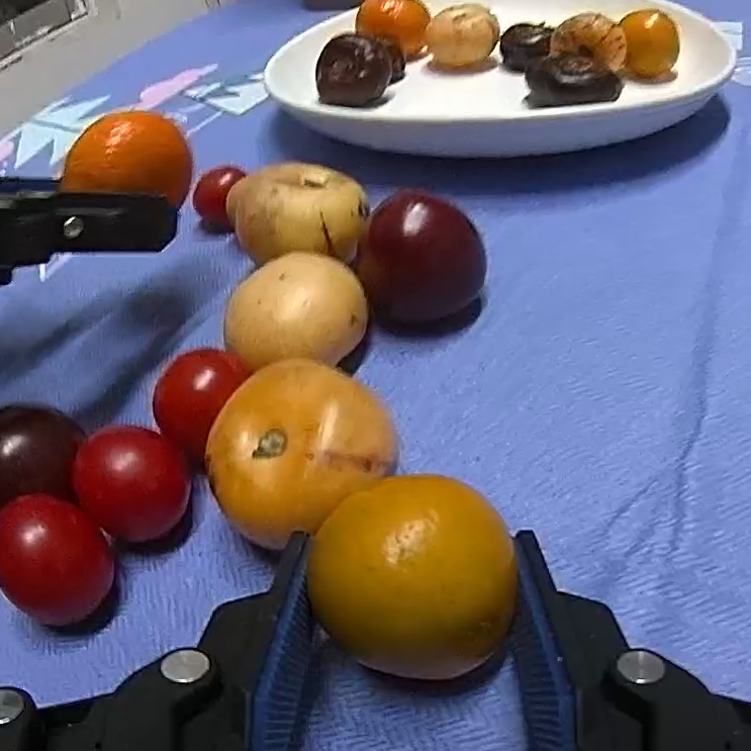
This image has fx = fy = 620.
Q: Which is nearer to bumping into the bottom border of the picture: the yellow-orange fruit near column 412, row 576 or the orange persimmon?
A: The yellow-orange fruit.
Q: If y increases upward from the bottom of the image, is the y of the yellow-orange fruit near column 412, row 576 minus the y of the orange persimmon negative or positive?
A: Negative.
